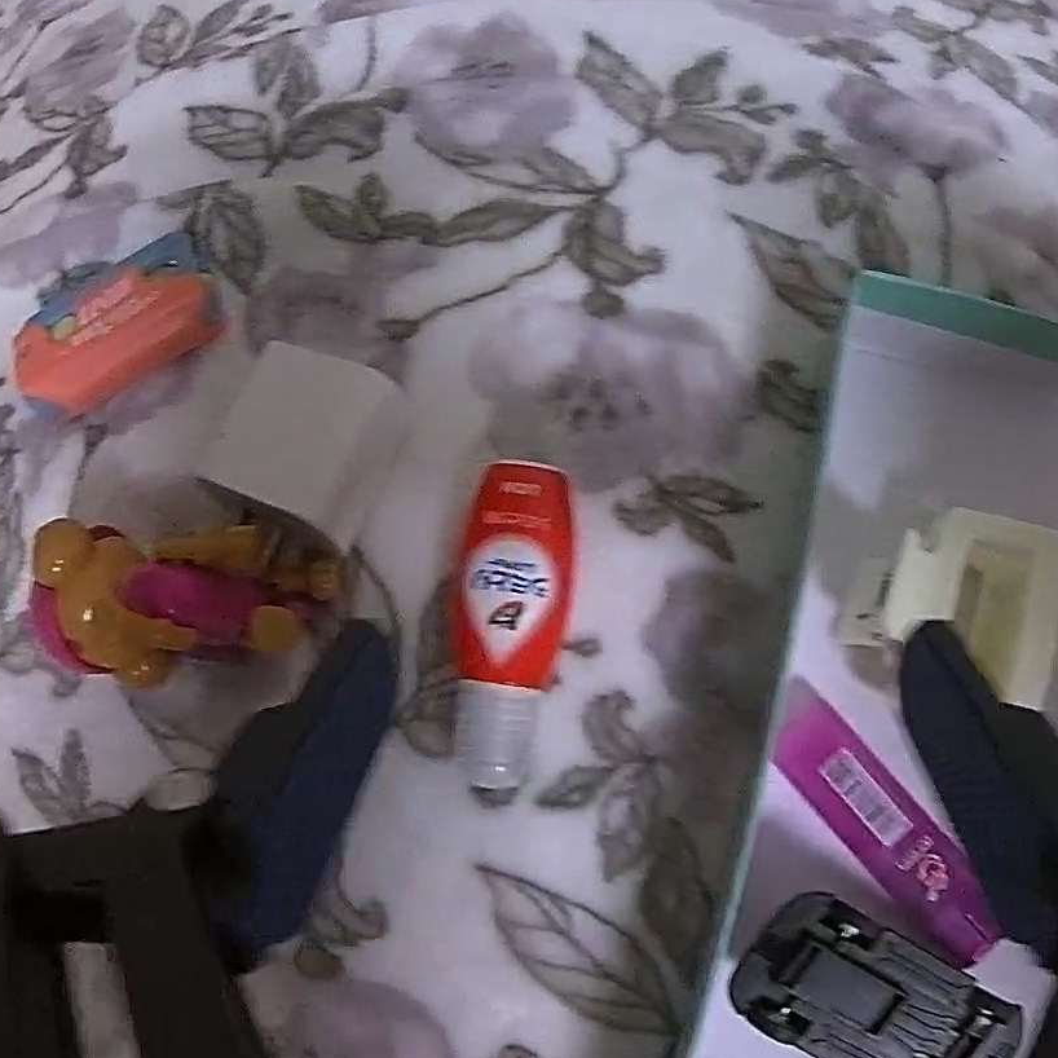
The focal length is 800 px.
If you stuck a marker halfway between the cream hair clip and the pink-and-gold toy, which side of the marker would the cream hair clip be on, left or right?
right
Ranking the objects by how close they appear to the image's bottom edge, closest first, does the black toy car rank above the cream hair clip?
yes
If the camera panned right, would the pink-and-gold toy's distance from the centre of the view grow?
yes
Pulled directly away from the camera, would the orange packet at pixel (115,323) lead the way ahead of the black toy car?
yes
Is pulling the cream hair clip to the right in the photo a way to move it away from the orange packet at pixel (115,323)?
yes
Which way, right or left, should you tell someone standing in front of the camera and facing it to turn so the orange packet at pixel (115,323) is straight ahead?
right
